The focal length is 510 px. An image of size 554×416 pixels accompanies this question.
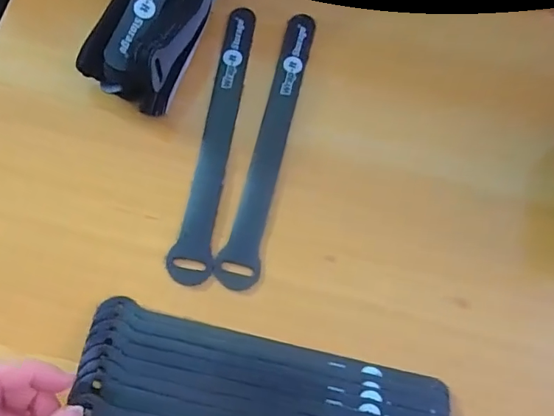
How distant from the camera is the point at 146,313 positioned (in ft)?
0.942

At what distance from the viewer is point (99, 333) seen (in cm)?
27.6

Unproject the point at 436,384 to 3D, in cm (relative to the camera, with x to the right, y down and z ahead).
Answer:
(8.7, 9.7, 28.5)

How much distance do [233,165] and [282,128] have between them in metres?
0.045

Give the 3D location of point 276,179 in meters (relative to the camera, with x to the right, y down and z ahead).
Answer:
(0.000, -0.018, 0.328)

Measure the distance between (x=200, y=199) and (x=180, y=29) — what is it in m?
0.110

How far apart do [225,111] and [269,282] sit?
12.3 centimetres

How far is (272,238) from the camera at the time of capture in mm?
312

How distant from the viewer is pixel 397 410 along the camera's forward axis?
0.909ft

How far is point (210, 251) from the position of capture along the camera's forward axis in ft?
1.005

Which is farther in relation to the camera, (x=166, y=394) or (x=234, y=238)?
(x=234, y=238)

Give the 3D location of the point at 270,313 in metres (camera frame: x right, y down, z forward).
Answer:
(-0.004, 0.061, 0.294)

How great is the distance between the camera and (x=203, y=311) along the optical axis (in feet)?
0.966

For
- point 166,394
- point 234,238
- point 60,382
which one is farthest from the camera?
point 234,238

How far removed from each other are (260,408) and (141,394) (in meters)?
0.065

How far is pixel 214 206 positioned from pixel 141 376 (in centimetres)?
10.9

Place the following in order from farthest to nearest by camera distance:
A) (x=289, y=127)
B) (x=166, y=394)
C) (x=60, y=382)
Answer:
(x=289, y=127) → (x=166, y=394) → (x=60, y=382)

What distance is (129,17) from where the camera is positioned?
32.1cm

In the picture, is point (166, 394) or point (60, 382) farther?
point (166, 394)

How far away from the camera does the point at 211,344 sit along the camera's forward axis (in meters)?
0.285

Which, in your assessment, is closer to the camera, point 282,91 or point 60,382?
point 60,382

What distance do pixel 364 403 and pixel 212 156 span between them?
17.5cm

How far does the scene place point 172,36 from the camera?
31.6 cm
